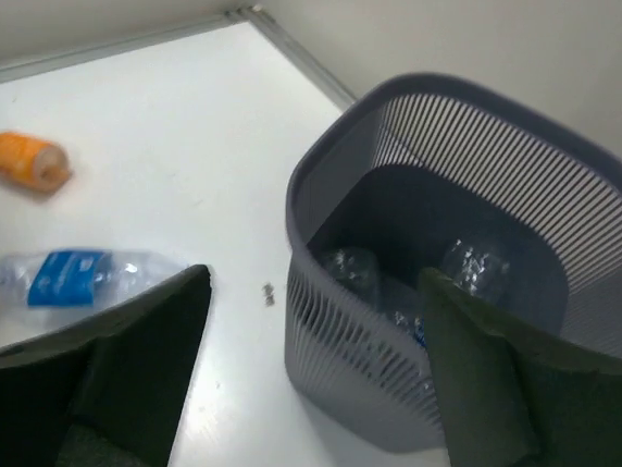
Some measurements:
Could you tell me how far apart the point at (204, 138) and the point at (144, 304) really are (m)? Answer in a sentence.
The distance separating the point at (204, 138) and the point at (144, 304) is roughly 0.611m.
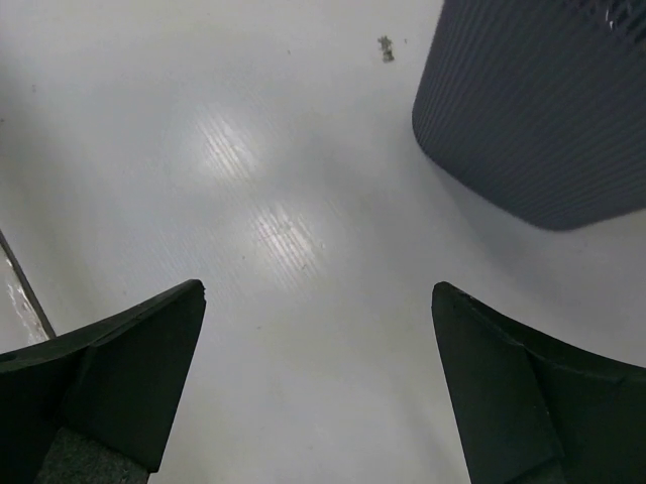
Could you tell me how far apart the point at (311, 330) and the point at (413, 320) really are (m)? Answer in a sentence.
The distance separating the point at (311, 330) and the point at (413, 320) is roughly 0.084m.
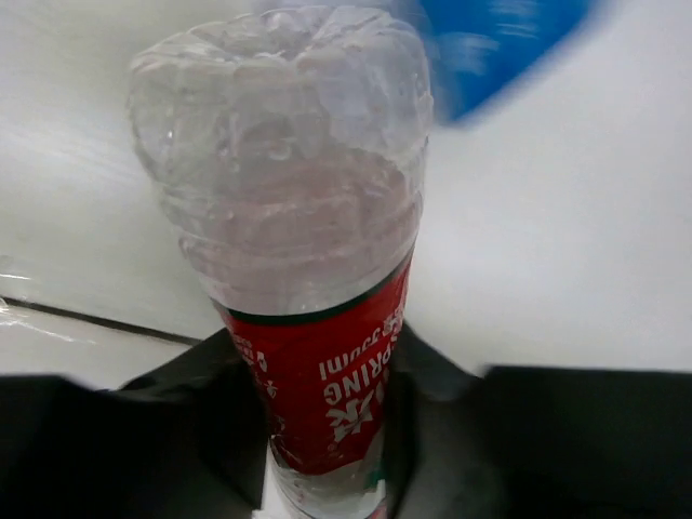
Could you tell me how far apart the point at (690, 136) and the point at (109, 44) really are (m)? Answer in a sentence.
The distance separating the point at (690, 136) and the point at (109, 44) is roughly 0.330m.
